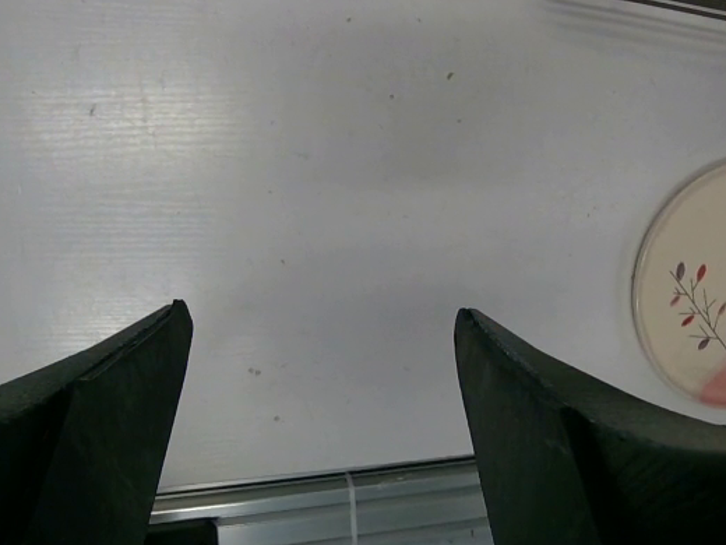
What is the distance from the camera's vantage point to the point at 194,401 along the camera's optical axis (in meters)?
0.399

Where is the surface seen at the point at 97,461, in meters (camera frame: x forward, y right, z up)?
(0.094, -0.046, -0.033)

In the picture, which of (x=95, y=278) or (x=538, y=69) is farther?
(x=538, y=69)

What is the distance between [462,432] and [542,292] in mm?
128

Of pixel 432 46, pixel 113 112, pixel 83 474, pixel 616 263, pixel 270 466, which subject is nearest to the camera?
pixel 83 474

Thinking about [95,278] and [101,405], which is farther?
[95,278]

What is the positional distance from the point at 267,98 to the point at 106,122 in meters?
0.109

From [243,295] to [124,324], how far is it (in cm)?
8.5

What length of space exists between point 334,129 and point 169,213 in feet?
0.427

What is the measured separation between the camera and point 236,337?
1.303 feet

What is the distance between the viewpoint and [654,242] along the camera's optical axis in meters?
0.446

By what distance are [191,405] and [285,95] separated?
234 millimetres

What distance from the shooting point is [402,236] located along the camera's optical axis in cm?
41.0

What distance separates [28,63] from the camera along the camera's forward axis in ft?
1.122

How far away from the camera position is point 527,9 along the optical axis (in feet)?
1.319

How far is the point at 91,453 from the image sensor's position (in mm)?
92

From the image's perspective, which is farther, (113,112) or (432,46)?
(432,46)

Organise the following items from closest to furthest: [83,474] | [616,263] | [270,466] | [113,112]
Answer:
[83,474] → [113,112] → [270,466] → [616,263]

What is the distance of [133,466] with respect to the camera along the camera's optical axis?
11.0 cm

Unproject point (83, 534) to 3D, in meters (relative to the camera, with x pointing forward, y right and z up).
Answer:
(0.090, -0.046, -0.043)

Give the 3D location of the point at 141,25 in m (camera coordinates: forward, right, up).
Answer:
(0.352, -0.148, 0.165)

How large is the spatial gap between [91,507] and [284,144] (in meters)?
0.318

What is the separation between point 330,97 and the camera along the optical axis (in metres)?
0.384
